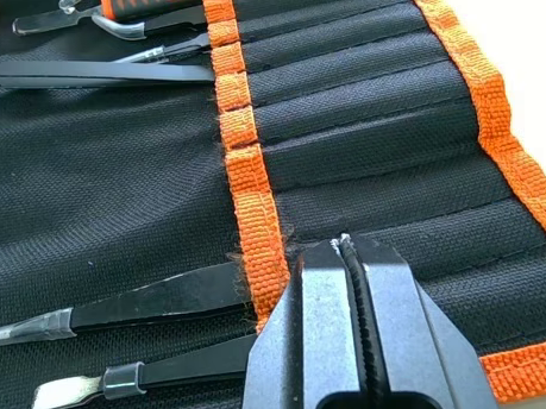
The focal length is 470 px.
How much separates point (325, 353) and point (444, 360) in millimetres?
16

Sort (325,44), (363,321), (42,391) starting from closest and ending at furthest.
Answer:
(363,321) → (42,391) → (325,44)

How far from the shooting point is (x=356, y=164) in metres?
0.119

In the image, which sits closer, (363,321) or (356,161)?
(363,321)

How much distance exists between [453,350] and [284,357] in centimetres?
2.4

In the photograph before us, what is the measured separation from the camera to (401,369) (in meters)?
0.059

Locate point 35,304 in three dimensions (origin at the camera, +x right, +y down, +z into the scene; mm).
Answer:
(-57, 24, 113)

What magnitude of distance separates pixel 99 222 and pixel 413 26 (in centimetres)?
11.1

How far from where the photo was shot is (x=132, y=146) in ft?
0.463

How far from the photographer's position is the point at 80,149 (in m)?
0.143

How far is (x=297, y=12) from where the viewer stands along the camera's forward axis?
0.161 meters

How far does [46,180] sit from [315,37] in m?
0.093

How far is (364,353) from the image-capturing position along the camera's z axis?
0.208 feet

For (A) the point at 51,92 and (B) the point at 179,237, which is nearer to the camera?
(B) the point at 179,237

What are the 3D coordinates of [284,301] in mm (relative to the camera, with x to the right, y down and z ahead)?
(2, 16, 75)

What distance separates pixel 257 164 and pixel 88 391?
65mm

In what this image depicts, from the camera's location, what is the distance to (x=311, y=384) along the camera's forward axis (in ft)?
0.189

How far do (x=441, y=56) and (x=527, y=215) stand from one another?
0.055 meters

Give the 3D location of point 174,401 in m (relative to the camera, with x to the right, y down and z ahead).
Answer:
(-0.021, 0.042, 0.098)

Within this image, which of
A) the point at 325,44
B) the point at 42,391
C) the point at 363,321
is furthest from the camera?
the point at 325,44

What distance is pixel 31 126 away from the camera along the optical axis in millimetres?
151

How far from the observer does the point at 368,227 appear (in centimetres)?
11.0

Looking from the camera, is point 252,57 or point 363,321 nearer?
point 363,321
